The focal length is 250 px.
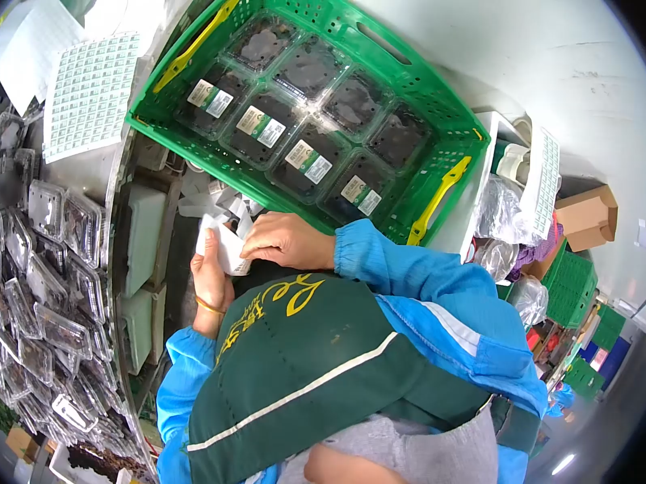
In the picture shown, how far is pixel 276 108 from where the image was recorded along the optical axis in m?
0.48

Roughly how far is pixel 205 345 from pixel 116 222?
13.67 inches

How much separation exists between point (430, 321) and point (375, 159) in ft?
1.49

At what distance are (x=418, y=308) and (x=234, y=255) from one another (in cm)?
26.6

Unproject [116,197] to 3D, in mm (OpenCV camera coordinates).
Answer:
(-419, -89, 368)

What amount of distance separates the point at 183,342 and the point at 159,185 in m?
0.61

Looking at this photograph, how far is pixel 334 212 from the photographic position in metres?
0.57

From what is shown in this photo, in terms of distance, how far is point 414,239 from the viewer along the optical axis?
0.49m

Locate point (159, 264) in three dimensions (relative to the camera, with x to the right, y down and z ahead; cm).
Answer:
(-58.9, 8.4, 75.3)

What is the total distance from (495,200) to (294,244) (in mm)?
447

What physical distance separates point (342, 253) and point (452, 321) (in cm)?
19.3

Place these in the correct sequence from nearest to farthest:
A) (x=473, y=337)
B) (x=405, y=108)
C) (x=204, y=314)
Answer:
(x=473, y=337)
(x=204, y=314)
(x=405, y=108)

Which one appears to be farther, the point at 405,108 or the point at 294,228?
the point at 405,108

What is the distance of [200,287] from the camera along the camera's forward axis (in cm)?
32.2

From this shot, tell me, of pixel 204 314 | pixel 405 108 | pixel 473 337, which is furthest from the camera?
pixel 405 108

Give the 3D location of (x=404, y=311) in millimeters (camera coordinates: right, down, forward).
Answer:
(77, 64, 216)

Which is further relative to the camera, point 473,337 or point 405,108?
point 405,108

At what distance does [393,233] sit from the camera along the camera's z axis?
1.977 feet

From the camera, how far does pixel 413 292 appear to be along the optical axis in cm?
33.7

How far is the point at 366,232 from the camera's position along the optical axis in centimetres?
34.3

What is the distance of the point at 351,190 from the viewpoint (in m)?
0.55

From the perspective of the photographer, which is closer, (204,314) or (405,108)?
(204,314)

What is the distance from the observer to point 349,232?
1.156ft
